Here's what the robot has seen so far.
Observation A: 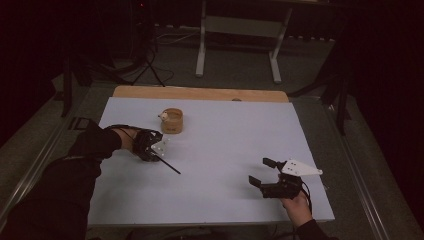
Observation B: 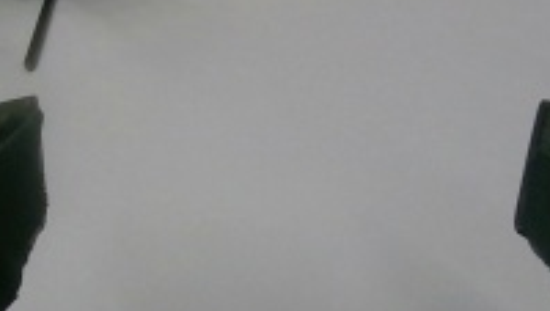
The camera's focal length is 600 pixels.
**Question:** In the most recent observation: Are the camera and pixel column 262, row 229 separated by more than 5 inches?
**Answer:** yes

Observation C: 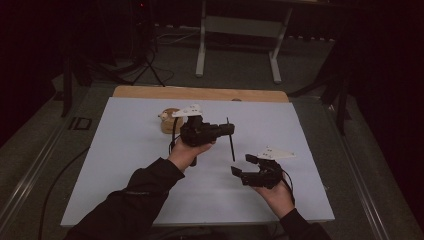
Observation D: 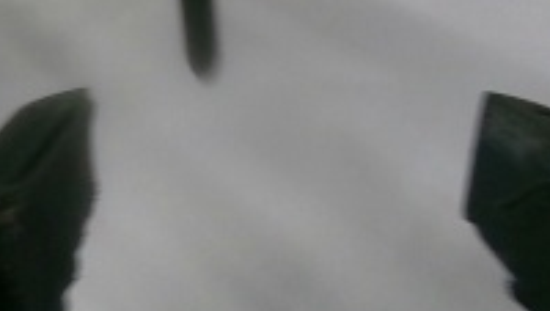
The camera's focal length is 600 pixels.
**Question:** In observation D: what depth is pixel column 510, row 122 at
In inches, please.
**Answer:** 3.6 inches

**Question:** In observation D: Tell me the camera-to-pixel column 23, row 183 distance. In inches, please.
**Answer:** 2.7 inches

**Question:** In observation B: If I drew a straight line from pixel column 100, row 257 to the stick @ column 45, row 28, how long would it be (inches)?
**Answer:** 7.0 inches

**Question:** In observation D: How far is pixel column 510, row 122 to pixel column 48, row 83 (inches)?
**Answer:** 8.6 inches

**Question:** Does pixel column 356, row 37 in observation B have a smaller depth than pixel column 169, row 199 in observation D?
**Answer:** no

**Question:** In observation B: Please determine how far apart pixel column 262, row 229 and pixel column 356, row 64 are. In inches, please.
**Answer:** 4.4 inches

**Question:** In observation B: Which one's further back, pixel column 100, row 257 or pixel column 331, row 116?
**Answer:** pixel column 331, row 116

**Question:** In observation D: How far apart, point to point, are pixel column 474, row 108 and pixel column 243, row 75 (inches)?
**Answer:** 3.6 inches

